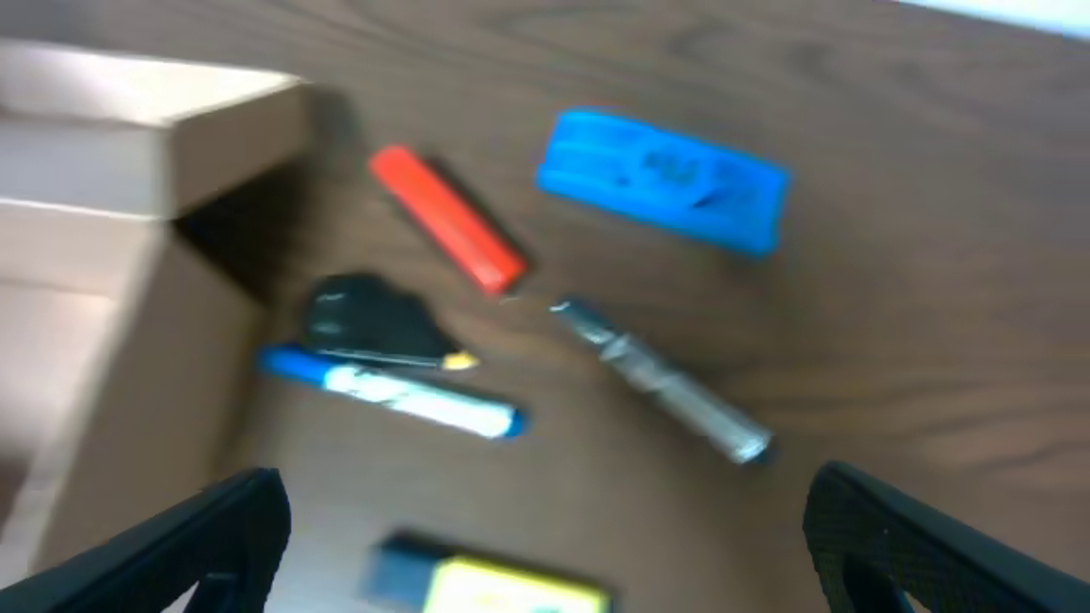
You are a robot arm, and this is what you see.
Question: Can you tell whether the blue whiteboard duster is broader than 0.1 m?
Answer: No.

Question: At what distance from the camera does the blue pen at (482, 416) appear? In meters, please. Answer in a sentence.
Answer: The camera's distance to the blue pen at (482, 416) comes out to 0.281 m.

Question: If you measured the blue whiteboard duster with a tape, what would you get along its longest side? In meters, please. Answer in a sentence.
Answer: The longest side of the blue whiteboard duster is approximately 0.144 m.

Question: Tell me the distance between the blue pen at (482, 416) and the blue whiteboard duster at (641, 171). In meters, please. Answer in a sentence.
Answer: The blue pen at (482, 416) and the blue whiteboard duster at (641, 171) are 0.166 m apart.

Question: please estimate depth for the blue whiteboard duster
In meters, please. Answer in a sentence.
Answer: From the lens, the blue whiteboard duster is about 0.323 m away.

